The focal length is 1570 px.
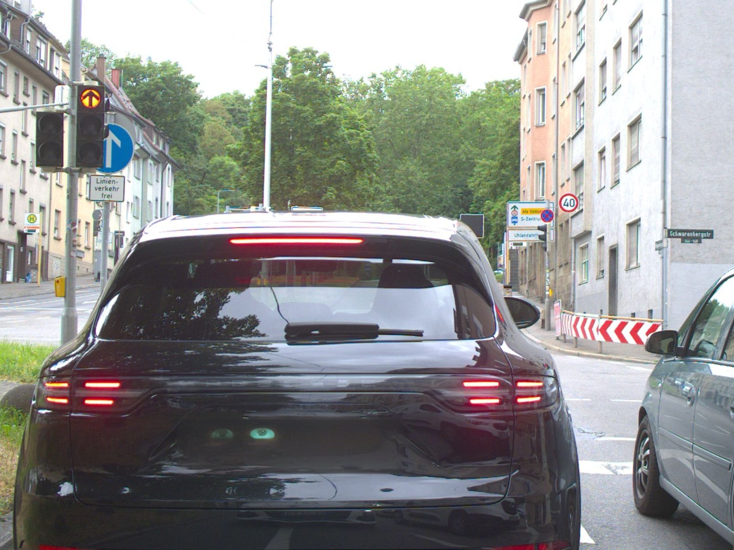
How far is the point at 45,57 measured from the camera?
3033 inches

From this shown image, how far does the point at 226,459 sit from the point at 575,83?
183ft

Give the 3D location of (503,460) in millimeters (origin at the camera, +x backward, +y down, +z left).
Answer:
(-4939, 579, -429)

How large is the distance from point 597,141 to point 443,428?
154ft

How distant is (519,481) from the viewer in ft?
16.1

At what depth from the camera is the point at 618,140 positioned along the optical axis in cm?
4764

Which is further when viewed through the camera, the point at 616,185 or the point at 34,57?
the point at 34,57

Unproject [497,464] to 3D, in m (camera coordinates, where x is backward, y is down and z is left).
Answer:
(-4.89, 0.58, -0.40)

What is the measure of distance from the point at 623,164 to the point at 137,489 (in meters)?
42.1

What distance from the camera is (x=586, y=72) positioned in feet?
177

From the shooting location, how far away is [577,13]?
195ft

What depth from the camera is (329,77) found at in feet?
205

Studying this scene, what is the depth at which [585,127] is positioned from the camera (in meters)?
53.9

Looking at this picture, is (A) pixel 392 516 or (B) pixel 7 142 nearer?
(A) pixel 392 516

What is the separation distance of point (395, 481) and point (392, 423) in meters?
0.20

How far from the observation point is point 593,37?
5373 cm

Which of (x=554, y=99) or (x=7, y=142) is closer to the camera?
(x=554, y=99)

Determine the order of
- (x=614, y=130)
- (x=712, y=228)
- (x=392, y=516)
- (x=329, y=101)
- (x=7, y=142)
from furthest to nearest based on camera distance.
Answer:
(x=7, y=142) → (x=329, y=101) → (x=614, y=130) → (x=712, y=228) → (x=392, y=516)

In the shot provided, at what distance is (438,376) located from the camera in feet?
16.1

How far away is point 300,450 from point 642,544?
409 cm

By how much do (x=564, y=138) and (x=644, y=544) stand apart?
183ft

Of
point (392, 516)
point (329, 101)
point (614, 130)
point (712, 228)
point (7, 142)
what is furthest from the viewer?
point (7, 142)

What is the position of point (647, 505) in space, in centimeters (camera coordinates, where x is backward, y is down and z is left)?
(-927, 136, -166)
